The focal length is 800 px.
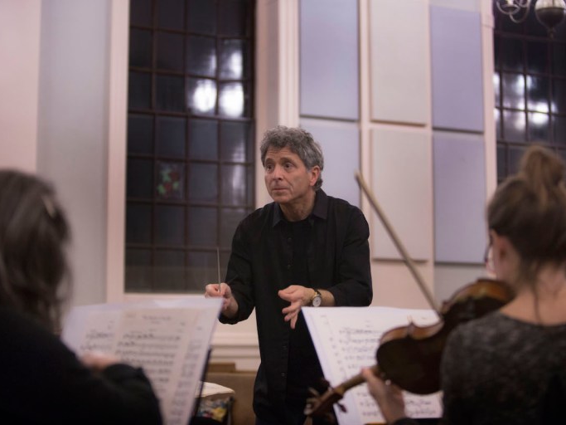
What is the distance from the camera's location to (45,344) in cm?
150

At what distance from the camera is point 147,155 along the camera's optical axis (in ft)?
18.3

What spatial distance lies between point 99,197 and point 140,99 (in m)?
0.79

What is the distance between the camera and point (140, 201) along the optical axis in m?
5.54

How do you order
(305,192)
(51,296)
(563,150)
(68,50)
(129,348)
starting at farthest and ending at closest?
(563,150), (68,50), (305,192), (129,348), (51,296)

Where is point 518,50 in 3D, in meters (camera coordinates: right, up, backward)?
(1.99, 1.37, -6.79)

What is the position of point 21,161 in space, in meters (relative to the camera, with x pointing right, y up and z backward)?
(-1.62, 0.31, -4.97)

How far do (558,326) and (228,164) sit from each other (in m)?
4.30

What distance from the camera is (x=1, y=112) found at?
16.4ft

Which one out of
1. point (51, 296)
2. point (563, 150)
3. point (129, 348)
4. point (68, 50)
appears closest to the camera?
point (51, 296)

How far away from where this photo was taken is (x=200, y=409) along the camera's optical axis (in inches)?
155

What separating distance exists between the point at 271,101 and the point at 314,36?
54 centimetres

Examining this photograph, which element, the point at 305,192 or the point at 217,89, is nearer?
the point at 305,192

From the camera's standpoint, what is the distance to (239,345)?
5.32 m

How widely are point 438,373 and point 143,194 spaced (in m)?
3.89

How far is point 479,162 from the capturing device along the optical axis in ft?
19.5

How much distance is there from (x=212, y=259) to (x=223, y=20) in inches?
68.6

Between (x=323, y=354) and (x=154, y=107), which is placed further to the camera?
(x=154, y=107)

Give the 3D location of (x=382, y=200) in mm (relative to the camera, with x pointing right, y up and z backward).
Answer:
(696, 84, -5625)

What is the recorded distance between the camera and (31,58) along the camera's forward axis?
5040 millimetres

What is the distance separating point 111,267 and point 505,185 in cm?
382

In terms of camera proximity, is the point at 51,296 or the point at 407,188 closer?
the point at 51,296

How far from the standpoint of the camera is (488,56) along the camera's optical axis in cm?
608
